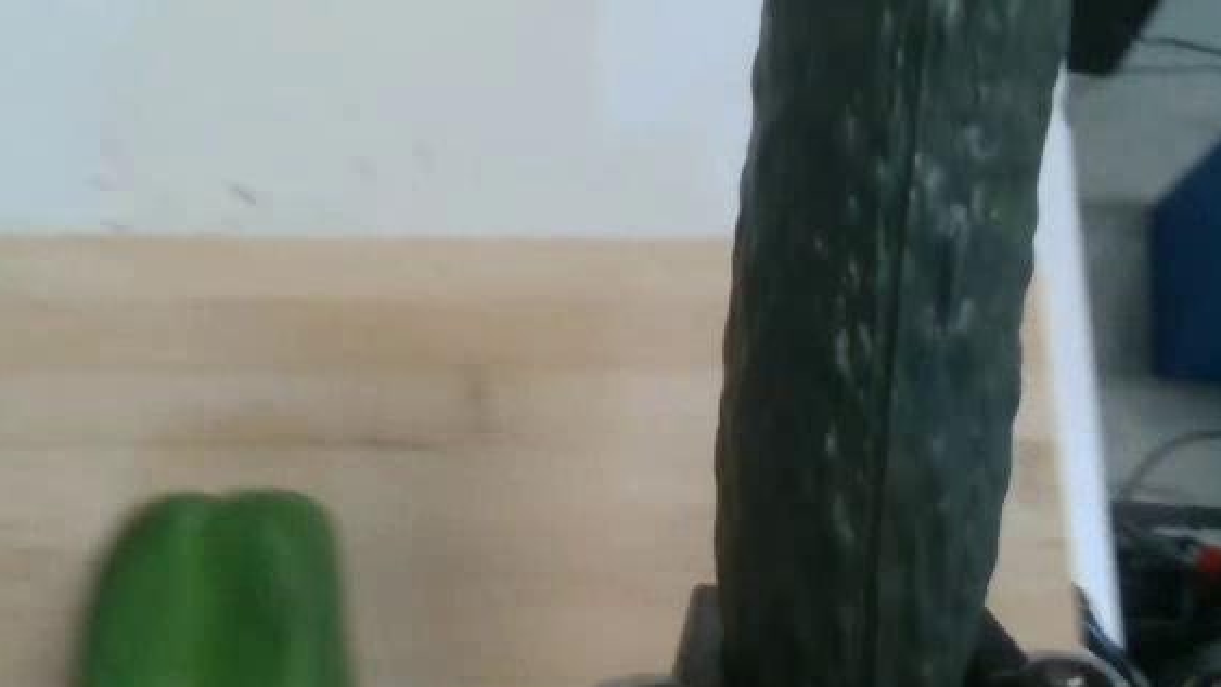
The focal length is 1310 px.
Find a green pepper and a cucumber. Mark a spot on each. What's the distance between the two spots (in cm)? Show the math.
Green pepper: at (220, 653), depth: about 31.8 cm
Cucumber: at (879, 389), depth: about 13.7 cm
Gap across the image: about 13.3 cm
Depth gap = 31.8 - 13.7 = 18.1 cm
Total distance = sqrt(gap across the image^2 + depth gap^2) = sqrt(13.3^2 + 18.1^2) = 22.5 cm
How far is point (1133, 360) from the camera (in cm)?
107.3
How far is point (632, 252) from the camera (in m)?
0.429
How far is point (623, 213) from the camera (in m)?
0.437
